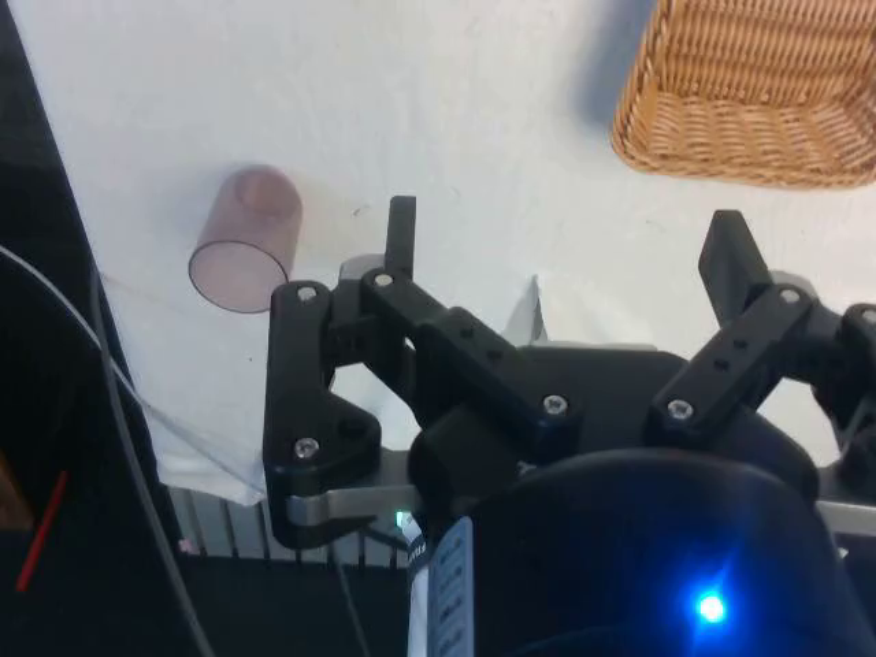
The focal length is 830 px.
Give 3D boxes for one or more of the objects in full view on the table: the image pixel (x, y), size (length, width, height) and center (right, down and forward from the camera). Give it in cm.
- pink translucent cup: [245, 247], [6.1, 5.3, 10.3], [-13.6, -7.1, 60.8] cm

